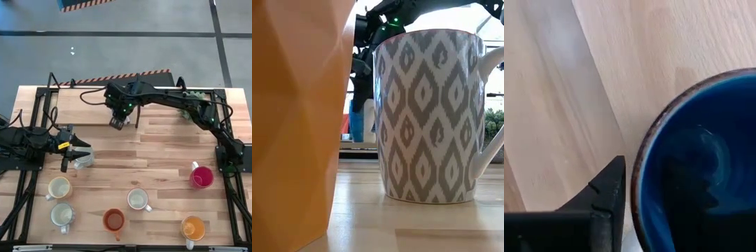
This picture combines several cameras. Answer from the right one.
Query: State the lateral offset of the glossy round blue ceramic mug at pixel x=744, y=161 with respect to the gripper tips. (Unit: cm) Round it. Tell me briefly.
Result: Probably 7cm right.
Query: Forward gap along the approach axis between gripper tips and the glossy round blue ceramic mug at pixel x=744, y=161? (Unit: cm) Round it. Tell me briefly.
Result: Still 3cm.
